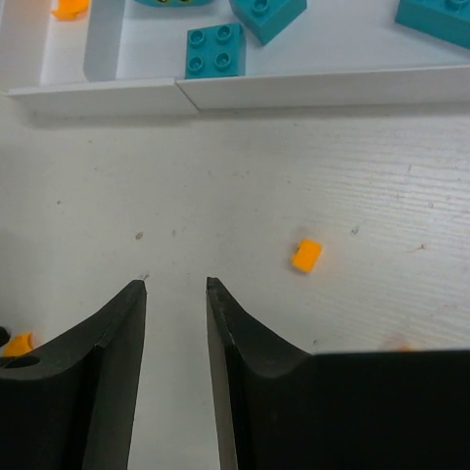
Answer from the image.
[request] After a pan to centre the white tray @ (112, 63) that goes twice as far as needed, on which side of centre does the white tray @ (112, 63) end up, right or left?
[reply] Right
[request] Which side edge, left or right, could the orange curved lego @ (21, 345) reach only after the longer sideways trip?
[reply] Right
